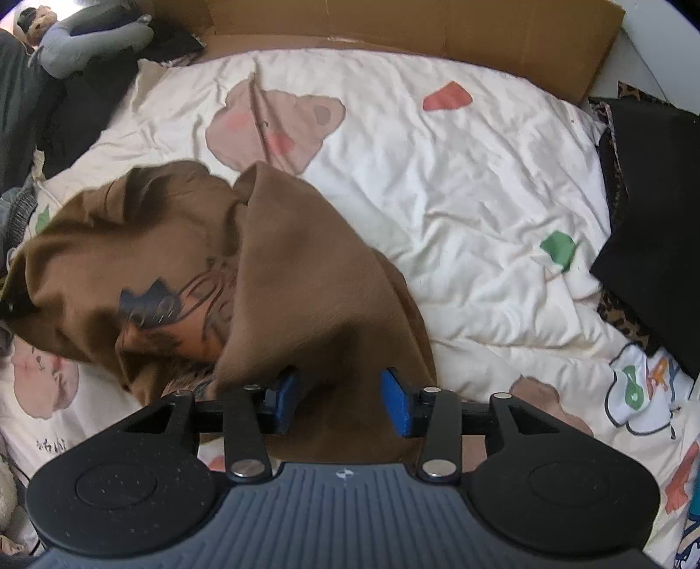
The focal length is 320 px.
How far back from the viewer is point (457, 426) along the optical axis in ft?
0.237

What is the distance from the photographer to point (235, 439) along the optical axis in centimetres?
6.6

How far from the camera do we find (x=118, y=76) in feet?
1.219

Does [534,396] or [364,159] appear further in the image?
[364,159]

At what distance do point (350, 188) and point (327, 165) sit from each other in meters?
0.042

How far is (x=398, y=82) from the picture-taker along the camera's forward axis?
0.372 m

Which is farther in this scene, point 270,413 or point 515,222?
point 515,222

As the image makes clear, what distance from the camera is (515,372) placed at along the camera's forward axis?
247mm

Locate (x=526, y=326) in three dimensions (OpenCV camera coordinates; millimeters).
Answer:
(158, 26, 257)

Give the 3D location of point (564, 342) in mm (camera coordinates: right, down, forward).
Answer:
(196, 41, 246)

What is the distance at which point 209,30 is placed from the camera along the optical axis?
0.505m

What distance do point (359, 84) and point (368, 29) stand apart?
0.533ft

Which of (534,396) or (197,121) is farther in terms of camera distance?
(197,121)

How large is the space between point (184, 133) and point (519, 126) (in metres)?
0.442

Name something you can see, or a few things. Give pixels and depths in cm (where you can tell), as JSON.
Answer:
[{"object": "brown cardboard sheet", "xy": [437, 22], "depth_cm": 34.4}, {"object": "dark printed graphic", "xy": [174, 306]}, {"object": "black folded cloth", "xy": [652, 218]}]

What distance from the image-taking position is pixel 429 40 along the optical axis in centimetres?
38.3

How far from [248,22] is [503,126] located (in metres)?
0.537

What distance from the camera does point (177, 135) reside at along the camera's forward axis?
1.230 feet
